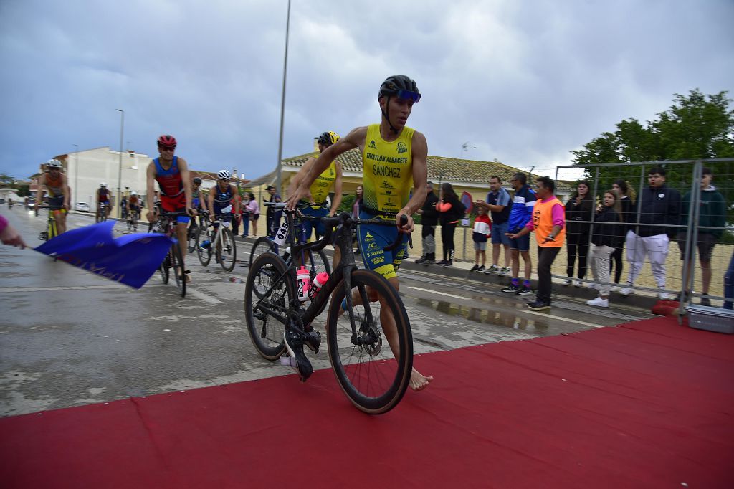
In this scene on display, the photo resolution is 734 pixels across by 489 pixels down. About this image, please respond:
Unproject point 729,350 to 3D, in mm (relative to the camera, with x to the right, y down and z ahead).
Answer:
(3823, 1116, 5211)

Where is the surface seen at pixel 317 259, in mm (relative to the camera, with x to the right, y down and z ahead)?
(-436, 129, 4324)

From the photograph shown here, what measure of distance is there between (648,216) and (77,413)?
7.55 meters

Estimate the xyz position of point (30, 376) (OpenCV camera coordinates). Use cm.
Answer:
(-227, 89, 333)

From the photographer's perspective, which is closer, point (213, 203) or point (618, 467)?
point (618, 467)

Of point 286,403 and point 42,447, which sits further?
point 286,403

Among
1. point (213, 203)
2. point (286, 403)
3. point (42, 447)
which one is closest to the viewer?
point (42, 447)

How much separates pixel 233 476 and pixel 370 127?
2439mm

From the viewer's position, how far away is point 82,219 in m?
35.1

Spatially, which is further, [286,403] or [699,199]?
[699,199]

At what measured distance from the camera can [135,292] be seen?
6645 mm

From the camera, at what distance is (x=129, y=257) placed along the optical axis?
517 centimetres

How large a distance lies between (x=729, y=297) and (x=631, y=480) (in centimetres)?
510

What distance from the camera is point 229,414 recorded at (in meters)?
2.92

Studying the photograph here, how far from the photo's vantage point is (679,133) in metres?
32.8

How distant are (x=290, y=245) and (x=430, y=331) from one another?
7.23 feet

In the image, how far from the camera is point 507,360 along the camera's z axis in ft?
14.3

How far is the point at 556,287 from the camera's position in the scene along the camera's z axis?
893cm

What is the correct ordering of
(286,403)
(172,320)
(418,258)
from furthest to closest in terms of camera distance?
(418,258) → (172,320) → (286,403)

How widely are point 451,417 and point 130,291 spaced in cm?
525

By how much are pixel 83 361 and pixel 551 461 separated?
10.8 ft

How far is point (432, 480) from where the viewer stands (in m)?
2.32

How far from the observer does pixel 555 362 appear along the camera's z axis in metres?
4.39
